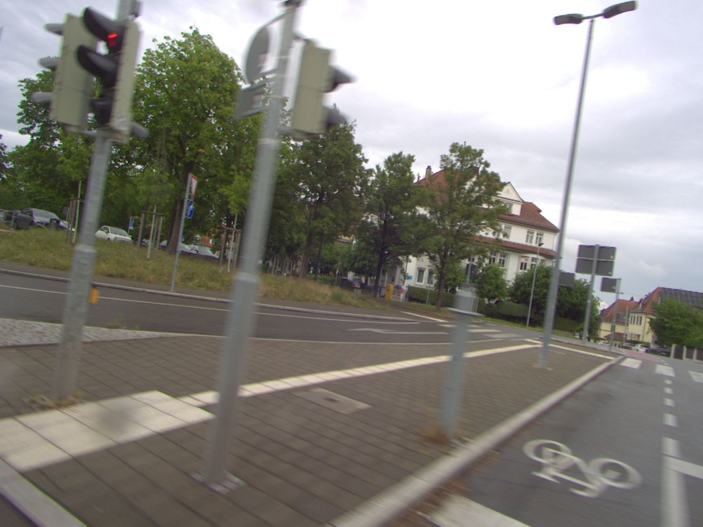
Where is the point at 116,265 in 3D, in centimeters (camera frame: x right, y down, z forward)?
(-886, 8, 1682)

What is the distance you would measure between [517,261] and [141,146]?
139ft

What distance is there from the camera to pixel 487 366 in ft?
28.0

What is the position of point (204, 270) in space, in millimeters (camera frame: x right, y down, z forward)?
(-5974, 300, 18079)

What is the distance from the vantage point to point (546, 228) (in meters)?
50.6

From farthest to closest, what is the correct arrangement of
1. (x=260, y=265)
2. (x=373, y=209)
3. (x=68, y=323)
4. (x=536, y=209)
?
(x=536, y=209) > (x=373, y=209) > (x=68, y=323) > (x=260, y=265)

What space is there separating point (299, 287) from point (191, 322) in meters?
9.94

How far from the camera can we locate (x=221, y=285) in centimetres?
1680

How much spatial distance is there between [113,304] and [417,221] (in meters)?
16.8

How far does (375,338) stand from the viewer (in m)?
11.1

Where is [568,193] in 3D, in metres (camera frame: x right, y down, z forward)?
(5.04, -1.56, 9.92)

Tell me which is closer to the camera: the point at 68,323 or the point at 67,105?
the point at 67,105

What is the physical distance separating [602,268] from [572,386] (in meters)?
13.8

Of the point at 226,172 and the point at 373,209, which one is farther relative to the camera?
the point at 373,209

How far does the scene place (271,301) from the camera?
15661 millimetres

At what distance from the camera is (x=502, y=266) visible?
5035cm

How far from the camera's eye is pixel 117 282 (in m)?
14.4

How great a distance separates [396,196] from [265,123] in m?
23.6

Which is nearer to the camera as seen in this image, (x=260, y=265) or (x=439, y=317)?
(x=260, y=265)

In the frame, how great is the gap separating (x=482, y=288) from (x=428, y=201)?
17.3 metres

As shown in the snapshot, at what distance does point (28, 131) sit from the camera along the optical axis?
26634 millimetres

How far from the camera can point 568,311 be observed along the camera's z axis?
4784cm

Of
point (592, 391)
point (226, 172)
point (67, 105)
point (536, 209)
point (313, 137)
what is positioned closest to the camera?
point (313, 137)
